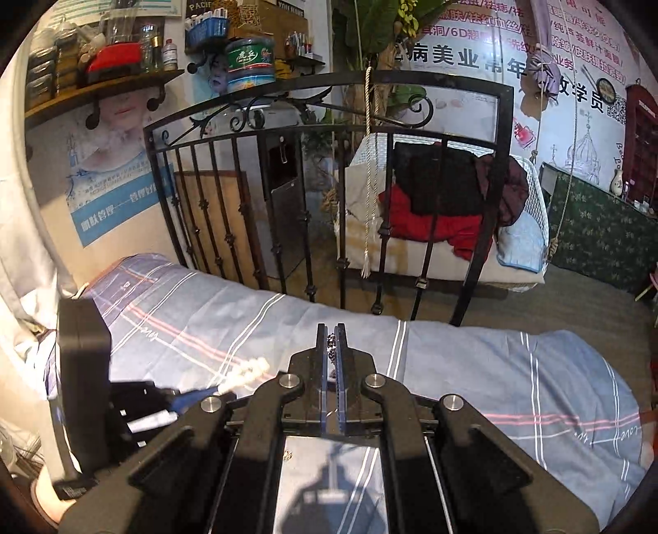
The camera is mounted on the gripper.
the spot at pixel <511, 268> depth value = 0.902 metres
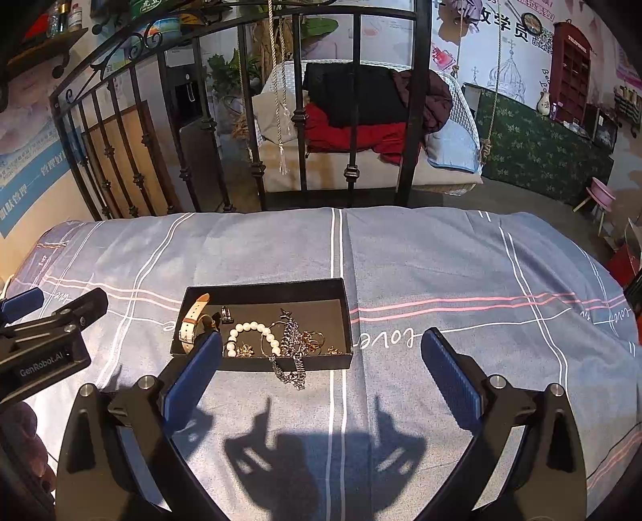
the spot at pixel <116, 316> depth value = 0.280 metres
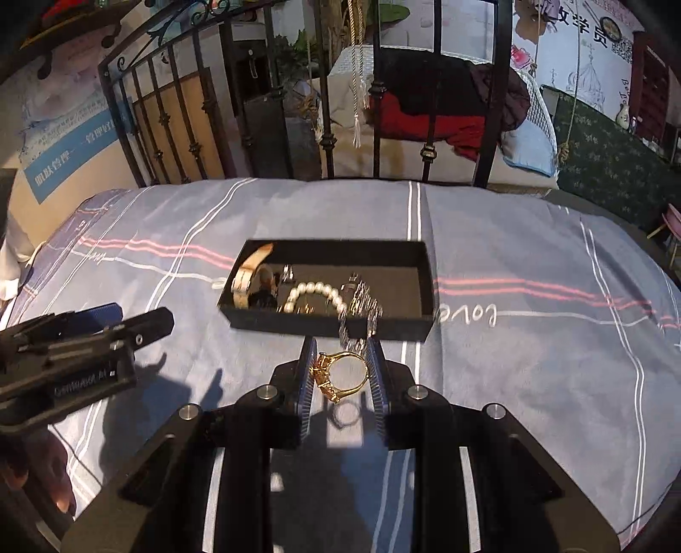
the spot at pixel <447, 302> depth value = 0.251 metres
